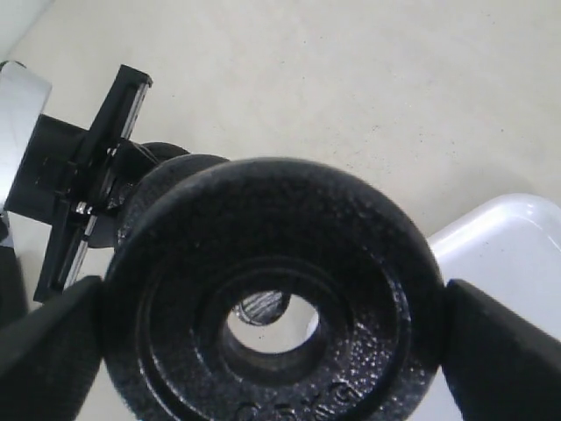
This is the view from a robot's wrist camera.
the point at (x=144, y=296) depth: 97 mm
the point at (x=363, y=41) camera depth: 413 mm
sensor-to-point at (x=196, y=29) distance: 555 mm
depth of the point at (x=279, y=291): 102 mm
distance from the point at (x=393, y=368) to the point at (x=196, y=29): 534 mm
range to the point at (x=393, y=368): 102 mm
